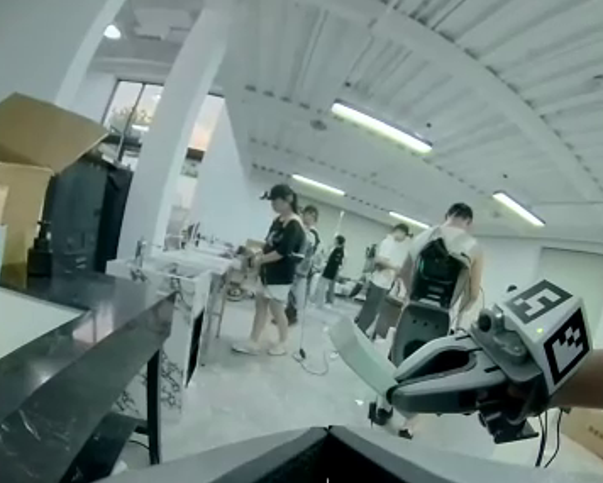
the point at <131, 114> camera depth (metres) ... 4.39
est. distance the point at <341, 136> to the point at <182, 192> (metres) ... 3.19
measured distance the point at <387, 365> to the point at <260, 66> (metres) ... 3.31
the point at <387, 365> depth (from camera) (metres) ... 0.22
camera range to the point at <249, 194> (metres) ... 5.02
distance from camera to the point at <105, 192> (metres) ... 1.47
